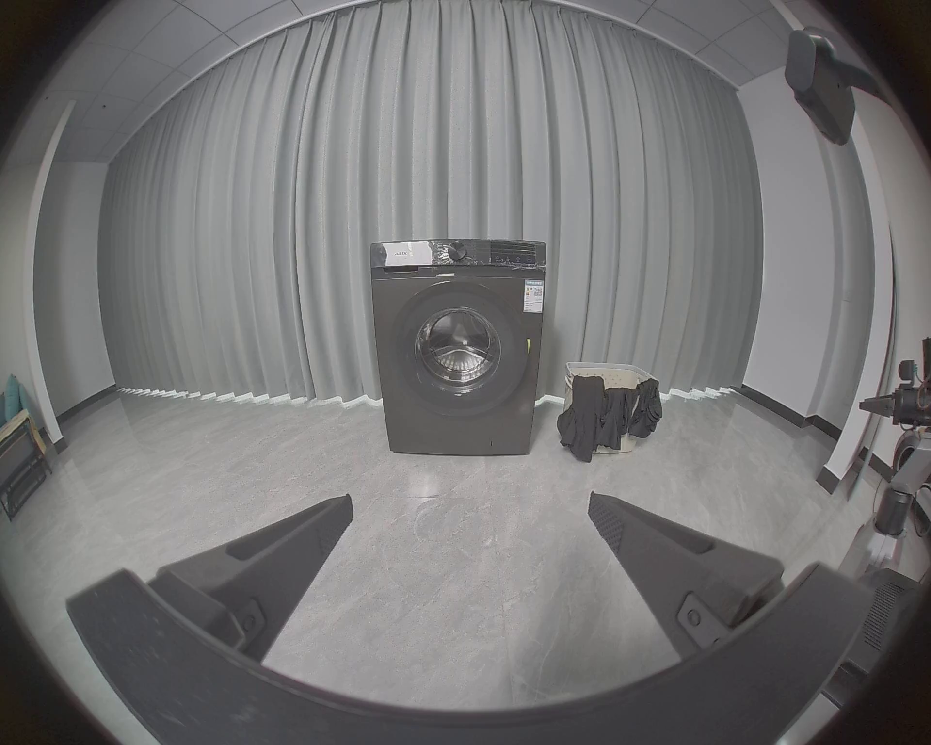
Q: Tell me if the grey washing machine at [457, 309] would slide into a 300 mm opening without touching the sides.
A: No
Q: Hey, which is nearer the camera, the grey washing machine at [457, 309] or the cream laundry basket at [618, 376]?
A: The grey washing machine
